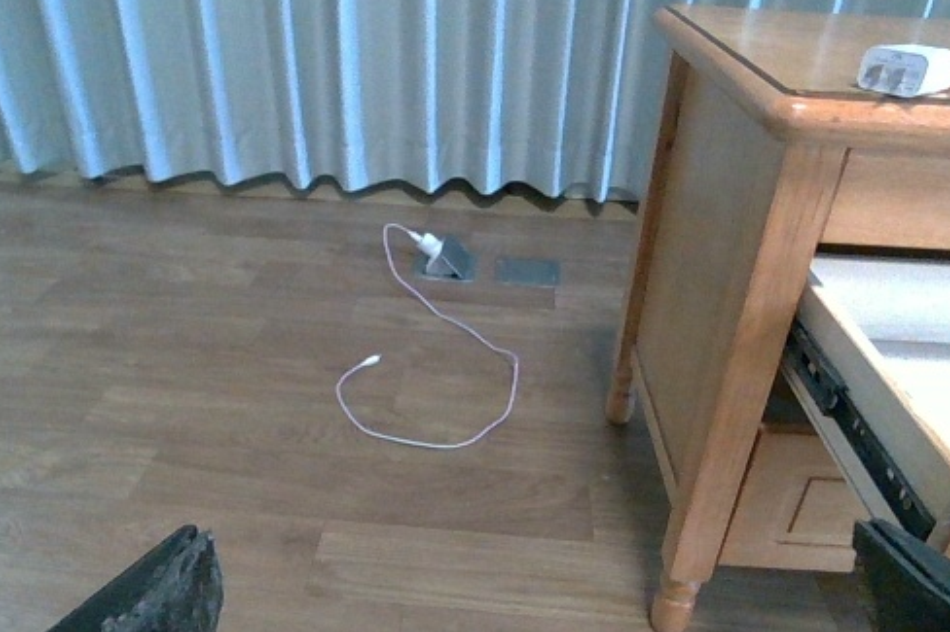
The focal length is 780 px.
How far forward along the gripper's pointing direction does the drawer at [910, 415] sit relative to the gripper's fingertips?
10.7in.
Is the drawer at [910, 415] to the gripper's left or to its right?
Right.
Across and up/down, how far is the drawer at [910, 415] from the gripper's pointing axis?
Right by 9.3in / down by 5.5in.
